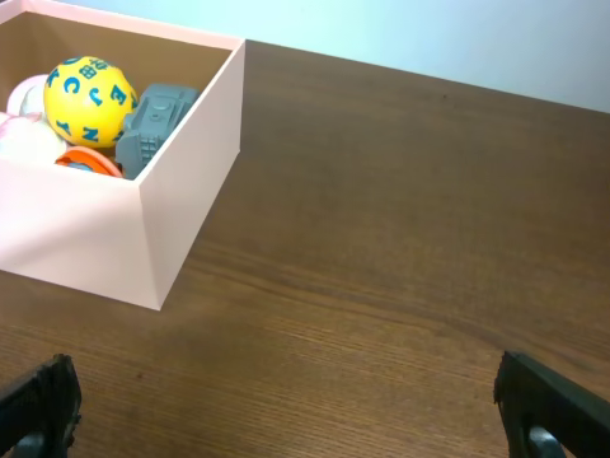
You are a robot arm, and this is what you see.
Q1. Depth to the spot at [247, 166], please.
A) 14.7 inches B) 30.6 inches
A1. A

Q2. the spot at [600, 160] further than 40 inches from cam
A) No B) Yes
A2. A

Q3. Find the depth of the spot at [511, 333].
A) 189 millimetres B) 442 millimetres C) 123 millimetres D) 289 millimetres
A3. D

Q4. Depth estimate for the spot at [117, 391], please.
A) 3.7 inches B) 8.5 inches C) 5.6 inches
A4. B

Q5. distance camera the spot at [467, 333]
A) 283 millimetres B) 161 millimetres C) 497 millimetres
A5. A

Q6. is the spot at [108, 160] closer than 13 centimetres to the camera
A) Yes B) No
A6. B

